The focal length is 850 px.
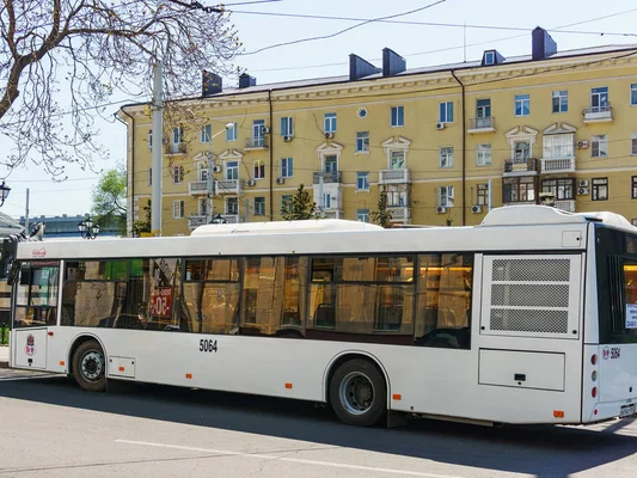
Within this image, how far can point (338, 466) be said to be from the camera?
346 inches

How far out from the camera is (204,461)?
350 inches

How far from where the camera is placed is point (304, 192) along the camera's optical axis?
174 ft

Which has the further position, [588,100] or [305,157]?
[305,157]

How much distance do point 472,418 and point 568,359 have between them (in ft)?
4.91

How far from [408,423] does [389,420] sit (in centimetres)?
75

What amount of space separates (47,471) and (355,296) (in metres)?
5.12

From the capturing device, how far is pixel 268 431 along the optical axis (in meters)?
11.2

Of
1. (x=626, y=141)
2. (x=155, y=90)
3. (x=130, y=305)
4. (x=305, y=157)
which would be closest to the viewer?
(x=130, y=305)

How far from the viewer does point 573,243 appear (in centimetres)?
1014

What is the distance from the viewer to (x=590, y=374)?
9.86 meters

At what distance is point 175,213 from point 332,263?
53.8 metres

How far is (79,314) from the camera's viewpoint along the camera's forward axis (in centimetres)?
1561

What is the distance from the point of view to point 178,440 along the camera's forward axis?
10.3m

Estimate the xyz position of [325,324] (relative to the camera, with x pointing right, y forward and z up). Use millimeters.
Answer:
(104, 12203, -1233)

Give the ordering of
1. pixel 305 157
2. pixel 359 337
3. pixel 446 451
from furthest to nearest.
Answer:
pixel 305 157, pixel 359 337, pixel 446 451

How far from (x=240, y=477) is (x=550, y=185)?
45838mm

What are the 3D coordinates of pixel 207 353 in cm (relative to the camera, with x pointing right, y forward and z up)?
(-178, 1355, -182)

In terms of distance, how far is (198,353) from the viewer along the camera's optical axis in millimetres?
13680

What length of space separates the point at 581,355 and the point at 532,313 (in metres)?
0.78

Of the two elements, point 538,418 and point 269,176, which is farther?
point 269,176

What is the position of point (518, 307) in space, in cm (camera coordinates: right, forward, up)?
(247, 1044, -85)

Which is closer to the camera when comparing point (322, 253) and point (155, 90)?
point (322, 253)
